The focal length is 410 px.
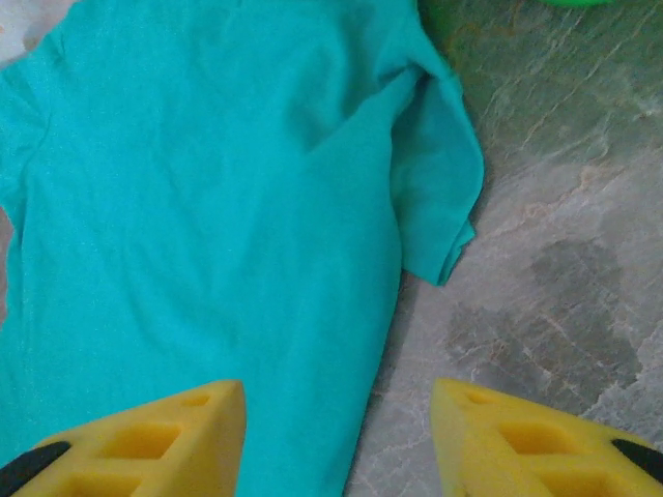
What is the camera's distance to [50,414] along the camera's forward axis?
12.46 inches

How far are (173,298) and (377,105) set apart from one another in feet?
0.563

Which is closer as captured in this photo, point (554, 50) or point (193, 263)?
point (554, 50)

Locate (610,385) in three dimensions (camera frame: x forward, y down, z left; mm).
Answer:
(144, 51, -99)

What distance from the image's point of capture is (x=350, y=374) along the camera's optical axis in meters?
0.193

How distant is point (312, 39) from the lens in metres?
0.214

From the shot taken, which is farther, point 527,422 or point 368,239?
point 368,239

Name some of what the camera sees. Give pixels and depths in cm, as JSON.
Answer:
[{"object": "sleeve", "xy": [445, 176], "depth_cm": 17.6}]

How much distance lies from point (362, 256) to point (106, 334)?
20.9cm

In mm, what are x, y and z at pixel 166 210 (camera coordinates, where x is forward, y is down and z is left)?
(265, -23, 111)

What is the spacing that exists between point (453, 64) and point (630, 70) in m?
0.066

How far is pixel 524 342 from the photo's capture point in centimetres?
15.9

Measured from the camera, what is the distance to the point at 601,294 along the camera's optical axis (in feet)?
0.482

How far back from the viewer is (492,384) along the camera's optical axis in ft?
0.536

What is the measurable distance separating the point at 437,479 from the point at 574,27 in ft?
0.631

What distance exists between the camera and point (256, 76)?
233mm

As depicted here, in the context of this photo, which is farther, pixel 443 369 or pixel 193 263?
pixel 193 263

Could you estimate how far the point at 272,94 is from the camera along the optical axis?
0.226 metres
